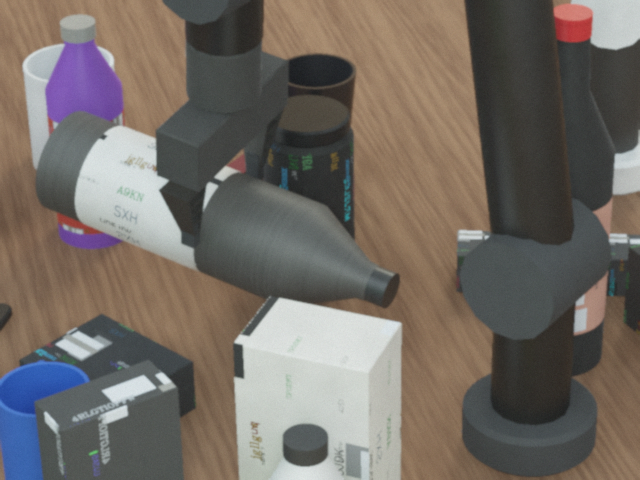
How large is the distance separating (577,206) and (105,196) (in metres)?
0.40

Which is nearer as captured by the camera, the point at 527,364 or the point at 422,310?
the point at 527,364

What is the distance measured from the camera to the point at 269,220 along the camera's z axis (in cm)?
154.8

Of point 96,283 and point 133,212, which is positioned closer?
point 133,212

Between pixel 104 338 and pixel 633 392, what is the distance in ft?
1.37

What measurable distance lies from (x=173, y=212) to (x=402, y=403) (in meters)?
0.23

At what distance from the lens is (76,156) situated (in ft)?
5.28

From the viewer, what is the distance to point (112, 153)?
1.60 m

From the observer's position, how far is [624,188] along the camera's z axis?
5.952ft

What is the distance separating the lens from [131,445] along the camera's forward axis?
1.28m

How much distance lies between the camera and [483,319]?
1420mm

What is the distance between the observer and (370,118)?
1963 millimetres

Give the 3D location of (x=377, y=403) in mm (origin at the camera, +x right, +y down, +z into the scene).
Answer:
(39, 110, 1322)

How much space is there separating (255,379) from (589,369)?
360mm

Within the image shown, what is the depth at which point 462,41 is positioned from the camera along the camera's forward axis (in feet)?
6.93

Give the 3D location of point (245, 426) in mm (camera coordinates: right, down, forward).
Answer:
(-51, 128, 1354)

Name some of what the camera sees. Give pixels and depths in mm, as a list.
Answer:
- bottle (235, 222): 1555 mm
